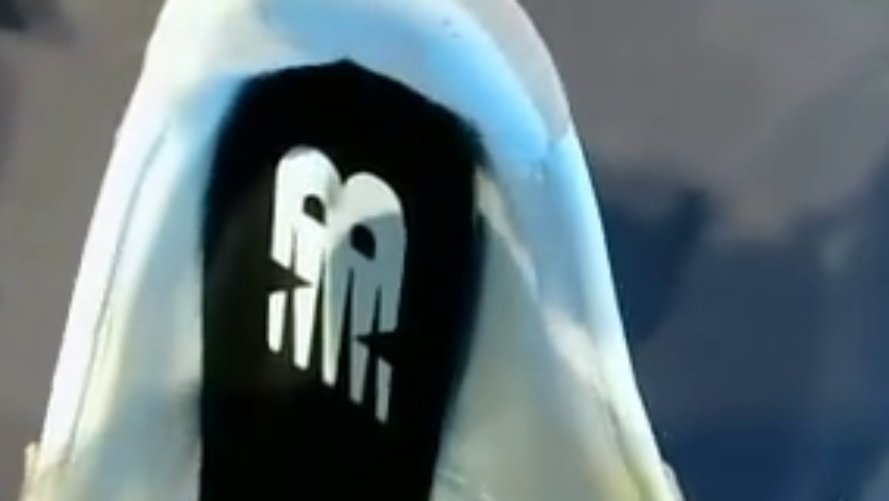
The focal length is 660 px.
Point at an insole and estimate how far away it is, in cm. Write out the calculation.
Position in the image: (342, 223)
Opposite edges: (200, 425), (441, 428)
Span in pixels = sqrt((441 - 200)^2 + (428 - 425)^2) = 241 px
Physical span: about 5.6 cm
Depth = focal length * physical span / span in pixels = 660 * 5.6 / 241 = 15.3 cm
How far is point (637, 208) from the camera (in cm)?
17.8
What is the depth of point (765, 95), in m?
0.171
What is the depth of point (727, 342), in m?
0.181
